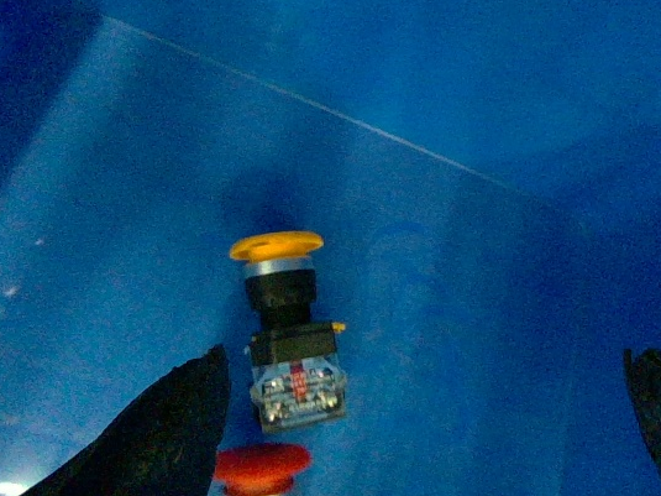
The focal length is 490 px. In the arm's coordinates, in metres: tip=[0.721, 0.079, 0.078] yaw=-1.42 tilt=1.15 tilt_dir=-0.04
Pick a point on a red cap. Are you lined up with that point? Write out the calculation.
Red cap: pixel (253, 471)
Spot straight below the gripper: (293, 459)
Error right in the image ~ -0.014 m
Error up in the image ~ -0.005 m
Image right, in the arm's axes = (cos(yaw), sin(yaw)) = (cos(-1.42), sin(-1.42)) = (0.150, -0.989)
Image up, in the arm's axes = (-sin(yaw), cos(yaw)) = (0.989, 0.150)
Move = error right * image right + error up * image up = -0.014 * (0.150, -0.989) + (-0.005) * (0.989, 0.150) = (-0.007, 0.013) m
Goal = tip + move = (0.721, 0.079) + (-0.007, 0.013) = (0.714, 0.092) m
Length of the move = sqrt((-0.007)**2 + 0.013**2) = 0.015 m
Lined up (within 0.02 m)? 0.015 < 0.02, so yes
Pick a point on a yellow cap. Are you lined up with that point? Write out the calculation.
Yellow cap: pixel (283, 244)
Spot straight below the gripper: (293, 459)
Error right in the image ~ -0.019 m
Error up in the image ~ 0.074 m
Image right, in the arm's axes = (cos(yaw), sin(yaw)) = (cos(-1.42), sin(-1.42)) = (0.150, -0.989)
Image up, in the arm's axes = (-sin(yaw), cos(yaw)) = (0.989, 0.150)
Move = error right * image right + error up * image up = -0.019 * (0.150, -0.989) + 0.074 * (0.989, 0.150) = (0.070, 0.030) m
Goal = tip + move = (0.721, 0.079) + (0.070, 0.030) = (0.791, 0.109) m
Length of the move = sqrt(0.070**2 + 0.030**2) = 0.076 m
Lined up (within 0.02 m)? 0.076 >= 0.02, so no
